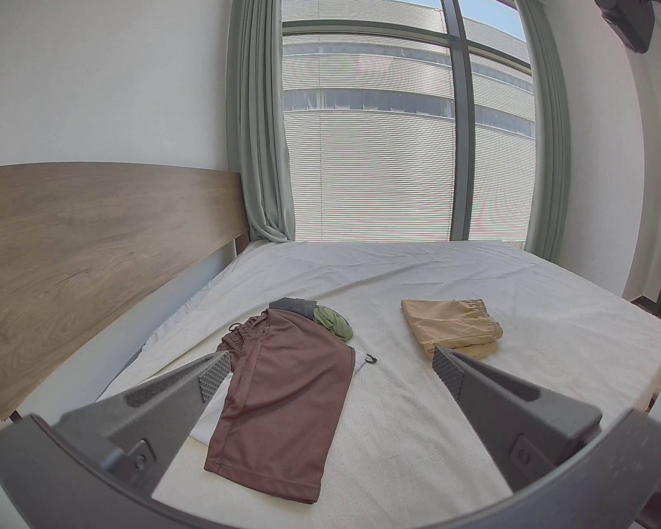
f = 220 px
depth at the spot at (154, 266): 56.5 cm
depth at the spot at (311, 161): 137.6 cm
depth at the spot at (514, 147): 131.1 cm
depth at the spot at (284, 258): 115.5 cm
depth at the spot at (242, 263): 106.1 cm
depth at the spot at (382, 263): 109.4 cm
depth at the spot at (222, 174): 105.3 cm
